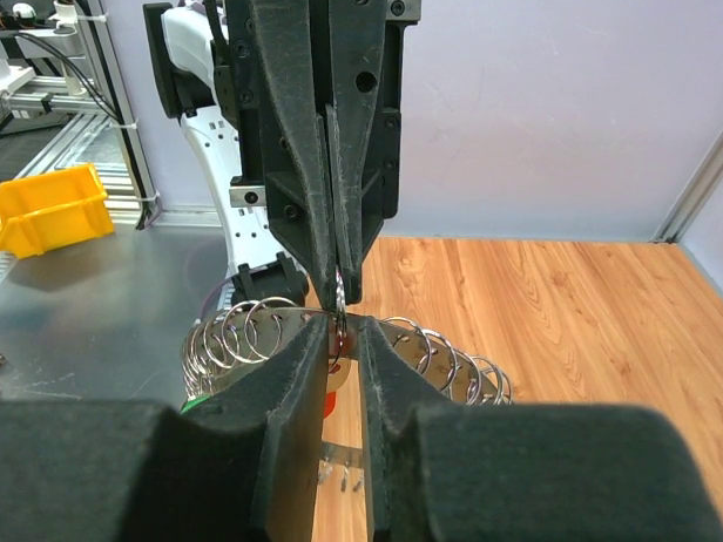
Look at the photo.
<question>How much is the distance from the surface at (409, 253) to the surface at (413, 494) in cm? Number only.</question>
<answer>77.8</answer>
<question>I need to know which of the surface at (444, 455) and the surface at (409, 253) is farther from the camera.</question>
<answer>surface at (409, 253)</answer>
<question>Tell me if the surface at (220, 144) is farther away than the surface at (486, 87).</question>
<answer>No</answer>
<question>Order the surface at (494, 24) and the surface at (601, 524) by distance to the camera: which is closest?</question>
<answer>surface at (601, 524)</answer>
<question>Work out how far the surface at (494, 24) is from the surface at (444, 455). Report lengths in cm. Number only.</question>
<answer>75.4</answer>
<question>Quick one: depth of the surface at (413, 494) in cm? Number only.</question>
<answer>3.7</answer>
